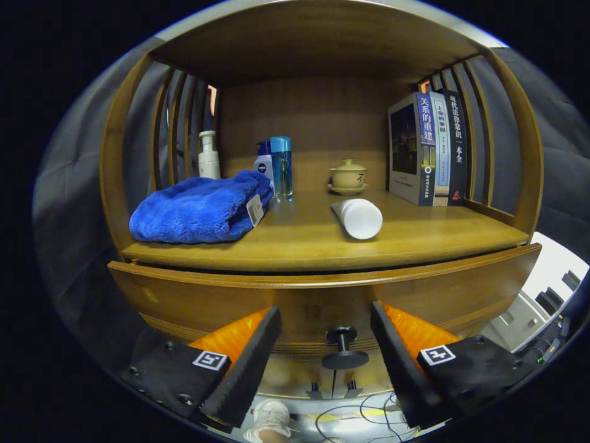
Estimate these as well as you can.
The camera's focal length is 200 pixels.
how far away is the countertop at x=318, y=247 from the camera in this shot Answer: 0.177 m.
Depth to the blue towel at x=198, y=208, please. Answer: 0.183 m.
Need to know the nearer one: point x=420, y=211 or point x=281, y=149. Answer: Point x=420, y=211.
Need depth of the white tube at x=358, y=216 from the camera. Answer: 0.174 m.
